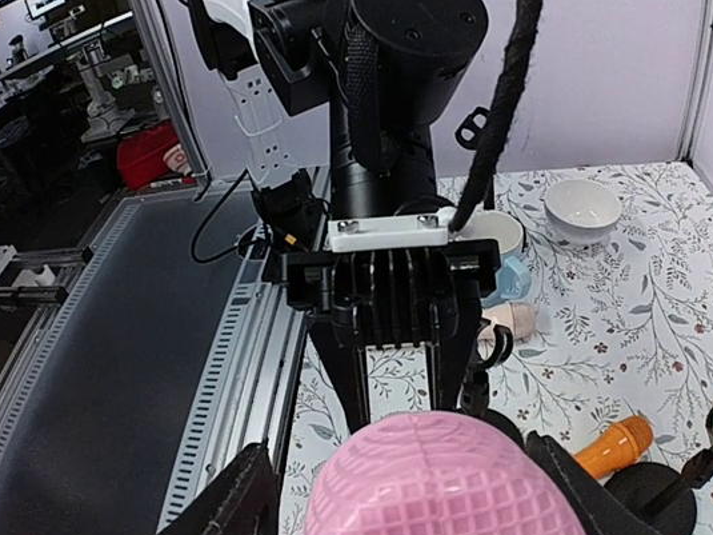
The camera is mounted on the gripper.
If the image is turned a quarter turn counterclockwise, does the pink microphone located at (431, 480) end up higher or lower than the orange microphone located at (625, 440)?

lower

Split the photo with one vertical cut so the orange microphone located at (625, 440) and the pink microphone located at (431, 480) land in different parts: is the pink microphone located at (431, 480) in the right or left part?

left

